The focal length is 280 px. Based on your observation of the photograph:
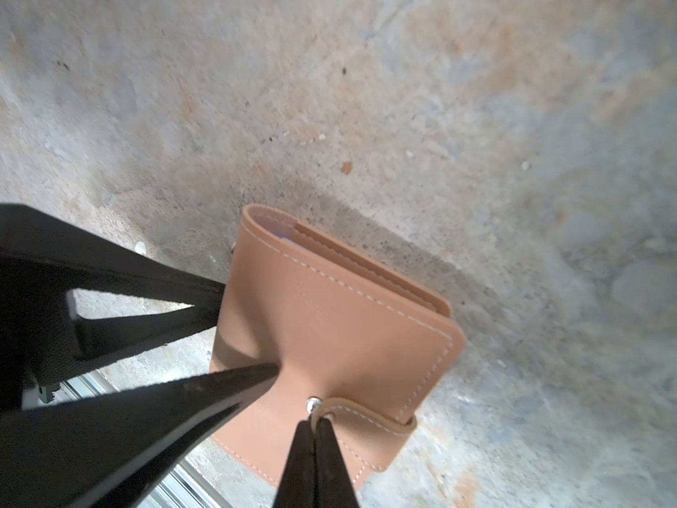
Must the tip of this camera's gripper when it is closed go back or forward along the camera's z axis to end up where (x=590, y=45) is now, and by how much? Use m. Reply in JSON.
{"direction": "back", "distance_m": 0.020}

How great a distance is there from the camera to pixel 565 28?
7.1cm

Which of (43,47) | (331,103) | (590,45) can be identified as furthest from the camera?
(43,47)

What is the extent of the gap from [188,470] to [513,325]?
0.721 feet

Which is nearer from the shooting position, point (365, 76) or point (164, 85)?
point (365, 76)

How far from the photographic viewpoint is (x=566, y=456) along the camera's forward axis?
0.093 m

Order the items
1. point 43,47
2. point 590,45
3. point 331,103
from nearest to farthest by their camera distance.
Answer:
point 590,45 → point 331,103 → point 43,47

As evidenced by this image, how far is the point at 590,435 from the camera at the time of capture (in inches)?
3.50

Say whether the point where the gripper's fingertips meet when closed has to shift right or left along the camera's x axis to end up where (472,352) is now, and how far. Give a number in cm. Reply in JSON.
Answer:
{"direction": "right", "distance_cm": 5.4}

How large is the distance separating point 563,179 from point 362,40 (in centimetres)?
6.2

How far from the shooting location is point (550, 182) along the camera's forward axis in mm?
78

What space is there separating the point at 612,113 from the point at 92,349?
0.558 feet

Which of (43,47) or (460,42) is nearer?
(460,42)

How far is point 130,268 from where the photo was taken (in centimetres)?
8.7

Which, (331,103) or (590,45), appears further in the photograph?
(331,103)

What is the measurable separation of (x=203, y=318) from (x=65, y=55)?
0.429 ft

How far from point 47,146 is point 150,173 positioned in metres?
0.083

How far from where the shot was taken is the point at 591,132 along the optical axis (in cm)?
7.3

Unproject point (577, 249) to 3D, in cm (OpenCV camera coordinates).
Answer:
(6.0, -0.1, 7.9)

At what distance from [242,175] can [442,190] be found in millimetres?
70

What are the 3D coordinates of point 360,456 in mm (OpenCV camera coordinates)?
(7, 64, 93)

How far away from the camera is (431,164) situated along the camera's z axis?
8.5 centimetres

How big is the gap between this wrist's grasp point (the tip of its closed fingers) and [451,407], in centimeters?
5.2

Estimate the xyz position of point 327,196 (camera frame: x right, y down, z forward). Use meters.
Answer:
(-0.005, -0.018, 0.098)

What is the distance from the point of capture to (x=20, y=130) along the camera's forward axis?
15.1 centimetres

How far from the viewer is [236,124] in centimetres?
10.3

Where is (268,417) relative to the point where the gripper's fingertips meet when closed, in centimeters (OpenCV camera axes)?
(-1.6, 0.3, 1.5)
